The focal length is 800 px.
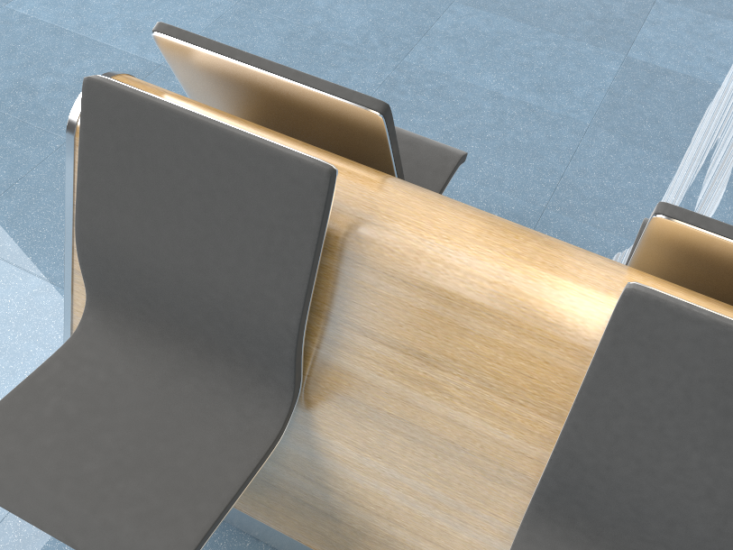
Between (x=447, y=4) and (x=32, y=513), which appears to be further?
(x=447, y=4)

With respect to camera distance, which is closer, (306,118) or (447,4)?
(306,118)

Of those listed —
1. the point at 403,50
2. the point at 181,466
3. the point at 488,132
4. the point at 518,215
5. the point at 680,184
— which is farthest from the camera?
the point at 403,50

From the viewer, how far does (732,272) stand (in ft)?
4.23

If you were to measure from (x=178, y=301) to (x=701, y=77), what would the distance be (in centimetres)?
238

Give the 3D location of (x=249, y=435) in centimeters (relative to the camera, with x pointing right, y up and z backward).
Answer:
(-22, -30, -152)

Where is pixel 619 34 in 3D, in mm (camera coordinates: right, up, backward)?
(1022, 969, -3204)

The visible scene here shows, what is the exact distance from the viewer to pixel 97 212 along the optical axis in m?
1.49

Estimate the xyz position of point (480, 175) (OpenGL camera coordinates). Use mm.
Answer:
(372, 326, -2608)

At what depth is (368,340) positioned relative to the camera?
1433 mm

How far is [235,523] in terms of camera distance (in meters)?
1.79

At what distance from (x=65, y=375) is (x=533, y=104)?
1.94 meters

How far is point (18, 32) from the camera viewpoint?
118 inches

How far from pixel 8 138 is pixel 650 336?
2219mm

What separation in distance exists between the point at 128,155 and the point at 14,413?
0.53 metres

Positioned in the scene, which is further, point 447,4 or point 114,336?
point 447,4

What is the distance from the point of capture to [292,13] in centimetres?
319

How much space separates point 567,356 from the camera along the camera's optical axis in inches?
50.3

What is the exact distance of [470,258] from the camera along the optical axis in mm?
1310

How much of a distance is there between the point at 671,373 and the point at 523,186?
150cm

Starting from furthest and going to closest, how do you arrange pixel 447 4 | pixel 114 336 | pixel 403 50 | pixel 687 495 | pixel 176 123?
pixel 447 4, pixel 403 50, pixel 114 336, pixel 176 123, pixel 687 495

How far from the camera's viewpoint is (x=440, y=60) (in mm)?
3024

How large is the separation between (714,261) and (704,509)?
390mm
